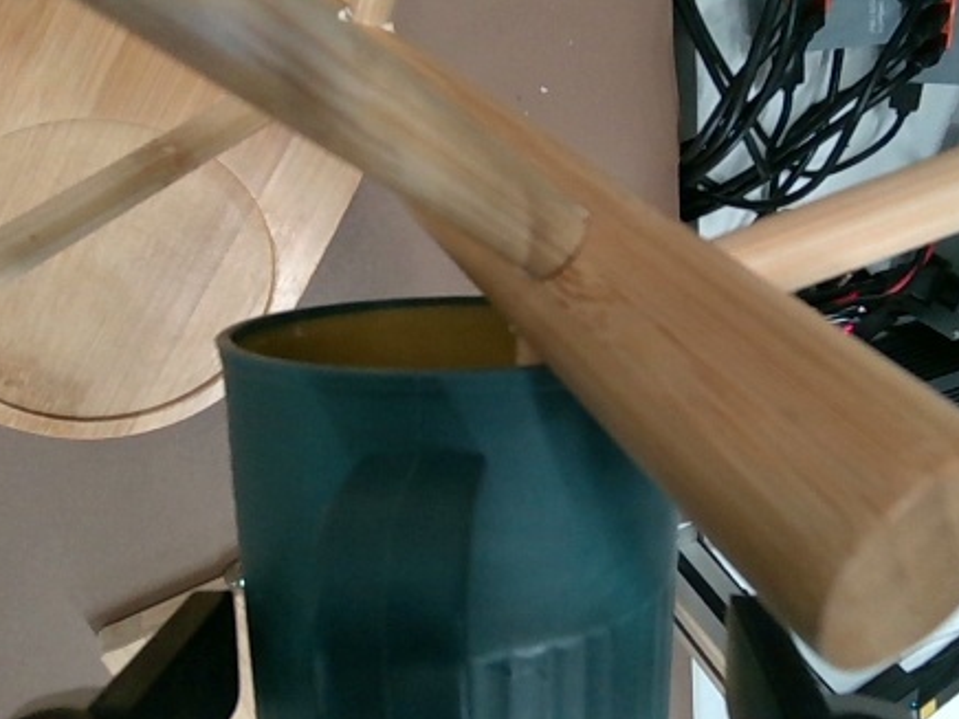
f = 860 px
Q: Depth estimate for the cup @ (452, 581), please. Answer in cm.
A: 10.7
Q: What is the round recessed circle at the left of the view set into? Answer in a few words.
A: A light wooden board
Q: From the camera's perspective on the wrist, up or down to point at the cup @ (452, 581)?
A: up
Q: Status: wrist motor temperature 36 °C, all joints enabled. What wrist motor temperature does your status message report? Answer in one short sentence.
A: The wrist motor temperature is reported as 36 °C.
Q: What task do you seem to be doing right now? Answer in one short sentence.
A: I seem to be handling a teal mug near a wooden rack, perhaps hanging it up or taking it off.
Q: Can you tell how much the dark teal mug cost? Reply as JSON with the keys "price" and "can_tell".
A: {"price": null, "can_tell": false}
